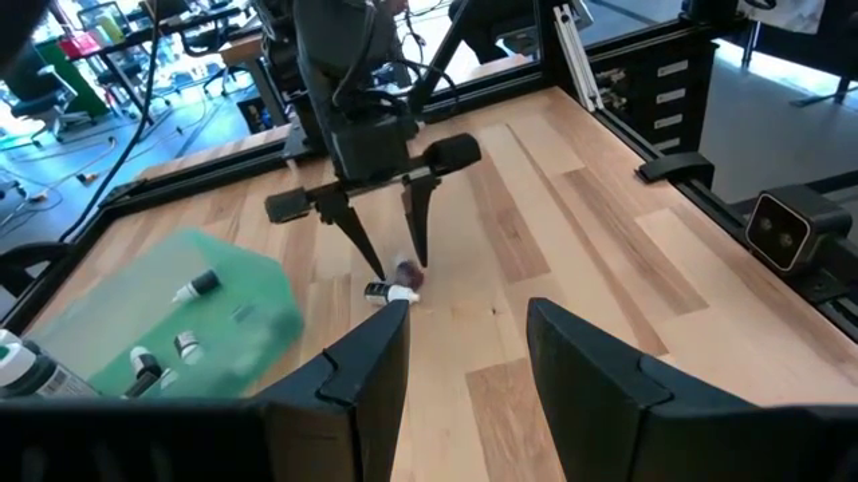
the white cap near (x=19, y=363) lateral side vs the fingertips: Left
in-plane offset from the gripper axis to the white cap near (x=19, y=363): 30.0 centimetres to the left, 12.6 centimetres down
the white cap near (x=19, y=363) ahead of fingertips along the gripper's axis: 15.8 centimetres
